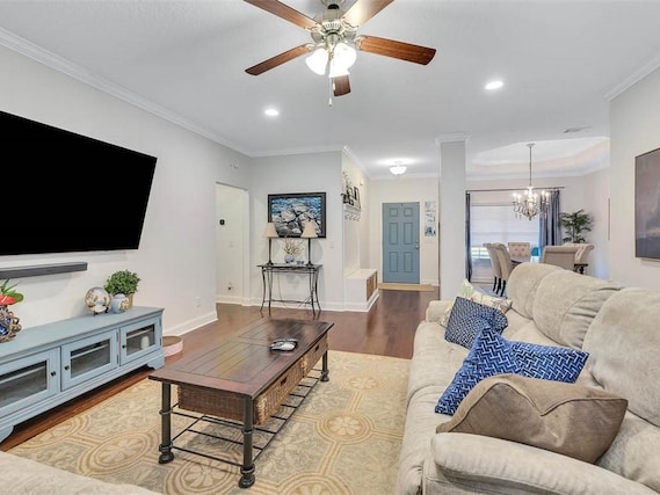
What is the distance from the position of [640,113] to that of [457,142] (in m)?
2.07

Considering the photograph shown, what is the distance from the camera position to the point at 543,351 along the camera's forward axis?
55.0 inches

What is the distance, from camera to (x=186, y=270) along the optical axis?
4194mm

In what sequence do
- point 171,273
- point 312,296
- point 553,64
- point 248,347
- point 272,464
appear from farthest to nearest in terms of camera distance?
1. point 312,296
2. point 171,273
3. point 553,64
4. point 248,347
5. point 272,464

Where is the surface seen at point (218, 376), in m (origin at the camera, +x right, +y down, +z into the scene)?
(-0.60, 0.70, 1.80)

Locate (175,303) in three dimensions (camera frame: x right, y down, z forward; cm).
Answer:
(-187, 68, 403)

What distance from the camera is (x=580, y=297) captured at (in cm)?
174

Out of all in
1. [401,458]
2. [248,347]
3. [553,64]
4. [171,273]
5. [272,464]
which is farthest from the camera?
[171,273]

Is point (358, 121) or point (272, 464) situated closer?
point (272, 464)

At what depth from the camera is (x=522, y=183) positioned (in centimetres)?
794

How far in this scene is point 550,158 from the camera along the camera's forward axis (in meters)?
7.49

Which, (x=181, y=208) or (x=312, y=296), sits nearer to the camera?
(x=181, y=208)

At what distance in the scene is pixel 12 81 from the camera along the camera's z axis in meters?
2.41

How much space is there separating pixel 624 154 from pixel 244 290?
209 inches

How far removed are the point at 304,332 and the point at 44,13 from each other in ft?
9.09

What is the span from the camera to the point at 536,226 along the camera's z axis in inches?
316

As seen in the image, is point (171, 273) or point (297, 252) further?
point (297, 252)

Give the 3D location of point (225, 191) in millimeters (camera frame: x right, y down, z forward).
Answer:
(-1914, -1015, 6092)

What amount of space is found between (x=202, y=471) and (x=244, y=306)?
413cm

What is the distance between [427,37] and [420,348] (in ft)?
7.35

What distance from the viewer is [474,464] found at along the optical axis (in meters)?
0.92

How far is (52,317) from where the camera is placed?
2.66 m

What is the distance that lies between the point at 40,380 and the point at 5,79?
7.02ft
